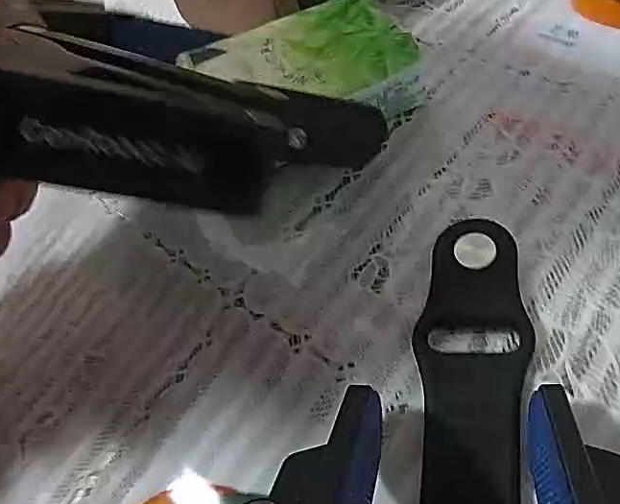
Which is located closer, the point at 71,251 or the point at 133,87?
the point at 133,87

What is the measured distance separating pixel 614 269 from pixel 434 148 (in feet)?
0.222

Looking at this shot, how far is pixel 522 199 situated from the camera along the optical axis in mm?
156

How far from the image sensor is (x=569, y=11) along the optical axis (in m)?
0.204

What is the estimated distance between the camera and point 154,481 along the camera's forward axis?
0.454 feet

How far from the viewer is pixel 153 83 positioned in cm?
11.9

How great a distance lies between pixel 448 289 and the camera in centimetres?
14.3

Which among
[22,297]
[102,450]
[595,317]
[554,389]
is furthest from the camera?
[22,297]

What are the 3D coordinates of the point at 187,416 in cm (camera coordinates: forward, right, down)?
(14.6, -3.3, 4.1)

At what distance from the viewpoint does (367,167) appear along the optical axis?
0.180m

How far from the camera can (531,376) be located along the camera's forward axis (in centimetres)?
12.5

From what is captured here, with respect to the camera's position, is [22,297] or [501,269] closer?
[501,269]

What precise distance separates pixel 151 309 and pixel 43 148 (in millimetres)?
81

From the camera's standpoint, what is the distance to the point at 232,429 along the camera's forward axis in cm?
14.1

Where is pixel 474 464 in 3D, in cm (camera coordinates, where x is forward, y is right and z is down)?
(11.7, 3.4, 4.6)

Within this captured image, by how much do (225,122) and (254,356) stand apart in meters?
0.065

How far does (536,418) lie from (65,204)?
18.4 cm

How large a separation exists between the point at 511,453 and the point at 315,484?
50 millimetres

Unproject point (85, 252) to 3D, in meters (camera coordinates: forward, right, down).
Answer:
(0.196, -0.079, 0.000)

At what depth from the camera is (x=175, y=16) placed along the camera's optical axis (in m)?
0.286

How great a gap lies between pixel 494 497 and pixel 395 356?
0.136ft

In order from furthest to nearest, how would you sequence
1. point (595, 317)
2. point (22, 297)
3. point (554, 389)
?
1. point (22, 297)
2. point (595, 317)
3. point (554, 389)

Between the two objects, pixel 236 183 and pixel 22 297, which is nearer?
pixel 236 183
